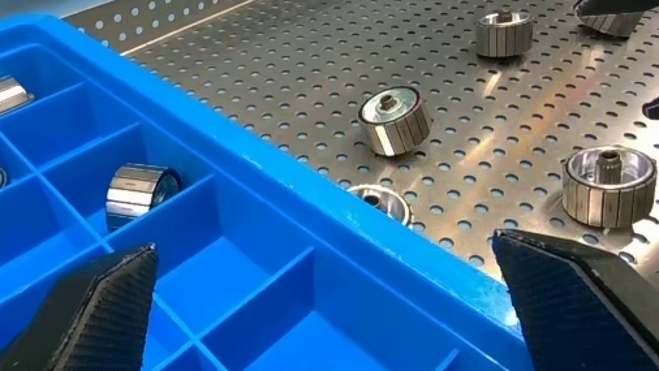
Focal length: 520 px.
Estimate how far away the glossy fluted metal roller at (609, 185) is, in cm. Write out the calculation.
True size: about 3.8 cm
Edge pixels: (609, 147), (609, 227)
Size in the image = 227 - 147 = 80 px
Distance = focal length * true size / size in the image = 520 * 3.8 / 80 = 24.7 cm
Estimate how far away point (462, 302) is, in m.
0.135
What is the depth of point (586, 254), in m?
0.081
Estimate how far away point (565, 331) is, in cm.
8.0
